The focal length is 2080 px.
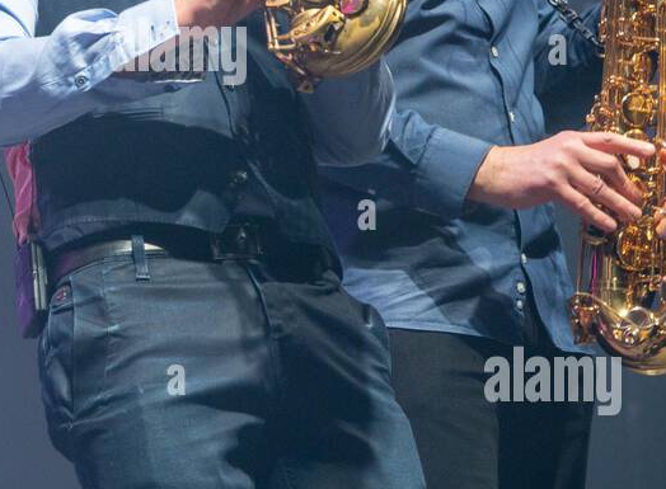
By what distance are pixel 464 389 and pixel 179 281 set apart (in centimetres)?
60

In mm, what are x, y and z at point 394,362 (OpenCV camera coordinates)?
(95, 183, 3277)

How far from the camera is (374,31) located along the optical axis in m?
3.04

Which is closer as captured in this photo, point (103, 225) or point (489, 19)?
point (103, 225)

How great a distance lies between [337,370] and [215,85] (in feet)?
1.46

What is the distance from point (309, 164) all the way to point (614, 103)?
78 centimetres

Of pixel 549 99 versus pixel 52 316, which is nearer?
pixel 52 316

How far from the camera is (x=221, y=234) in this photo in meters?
2.94

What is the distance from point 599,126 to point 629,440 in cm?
122

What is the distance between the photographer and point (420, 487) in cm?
303

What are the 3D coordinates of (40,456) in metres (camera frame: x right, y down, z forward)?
(-0.55, 0.40, 3.89)

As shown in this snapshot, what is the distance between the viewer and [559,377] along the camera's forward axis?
134 inches

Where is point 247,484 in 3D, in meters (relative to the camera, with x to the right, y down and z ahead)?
(-0.12, 0.33, 2.88)

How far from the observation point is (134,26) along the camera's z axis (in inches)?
113

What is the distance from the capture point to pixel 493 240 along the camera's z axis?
3.40 metres

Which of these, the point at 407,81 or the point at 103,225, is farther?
the point at 407,81

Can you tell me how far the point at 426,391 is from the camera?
3.27 metres

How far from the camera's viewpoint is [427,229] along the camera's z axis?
3.38 metres

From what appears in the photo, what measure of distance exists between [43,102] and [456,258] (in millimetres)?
822

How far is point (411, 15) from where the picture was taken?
342 cm

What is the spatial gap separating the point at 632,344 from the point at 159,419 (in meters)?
1.05
